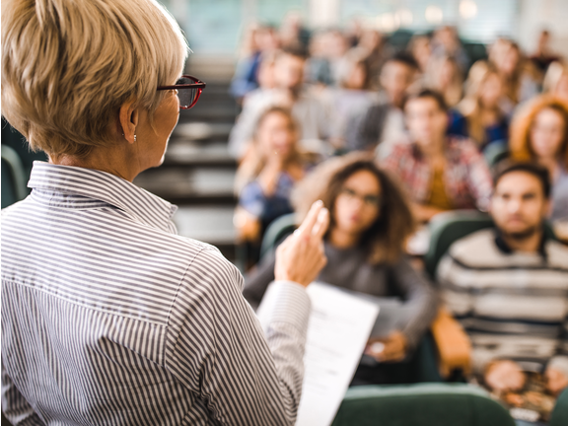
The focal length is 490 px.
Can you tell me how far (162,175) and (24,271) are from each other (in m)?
2.80

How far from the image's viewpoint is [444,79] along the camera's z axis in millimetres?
4060

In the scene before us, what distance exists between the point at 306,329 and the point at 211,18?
750 centimetres

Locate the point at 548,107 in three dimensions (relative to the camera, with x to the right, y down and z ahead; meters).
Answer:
(1.29, -0.51, 2.32)

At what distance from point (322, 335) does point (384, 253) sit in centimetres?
60

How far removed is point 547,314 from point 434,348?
0.39m

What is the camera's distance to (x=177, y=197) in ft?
9.90

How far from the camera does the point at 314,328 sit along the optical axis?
3.28 ft

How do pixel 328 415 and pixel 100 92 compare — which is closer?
pixel 100 92

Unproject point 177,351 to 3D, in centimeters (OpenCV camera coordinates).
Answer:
(-11, 14, 50)

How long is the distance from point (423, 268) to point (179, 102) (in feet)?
4.51

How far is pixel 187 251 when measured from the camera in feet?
1.69

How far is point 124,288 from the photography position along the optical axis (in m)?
0.50

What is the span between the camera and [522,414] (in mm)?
1269

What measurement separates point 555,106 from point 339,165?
1.41 meters

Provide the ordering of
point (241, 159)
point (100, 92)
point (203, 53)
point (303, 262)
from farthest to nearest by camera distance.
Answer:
point (203, 53)
point (241, 159)
point (303, 262)
point (100, 92)

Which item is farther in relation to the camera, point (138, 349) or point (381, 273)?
point (381, 273)

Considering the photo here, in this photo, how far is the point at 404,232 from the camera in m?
1.55

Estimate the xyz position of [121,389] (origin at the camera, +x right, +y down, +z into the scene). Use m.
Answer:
(-0.17, 0.19, 0.53)

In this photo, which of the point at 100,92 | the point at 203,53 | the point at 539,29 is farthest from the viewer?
the point at 203,53

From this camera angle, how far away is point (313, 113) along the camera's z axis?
10.7 ft

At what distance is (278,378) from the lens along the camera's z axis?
23.2 inches

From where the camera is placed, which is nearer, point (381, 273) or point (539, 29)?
point (381, 273)
